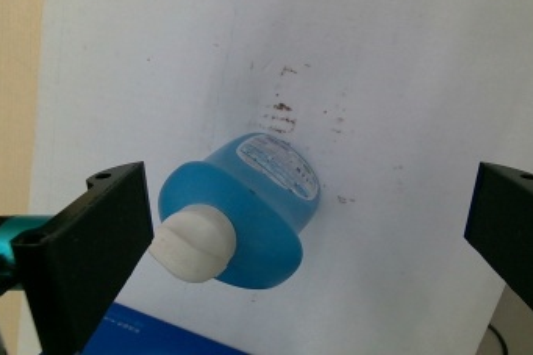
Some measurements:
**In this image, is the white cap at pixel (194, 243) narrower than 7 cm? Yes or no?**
yes

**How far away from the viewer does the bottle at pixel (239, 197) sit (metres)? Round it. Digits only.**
0.16

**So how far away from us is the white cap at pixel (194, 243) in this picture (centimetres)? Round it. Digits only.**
14

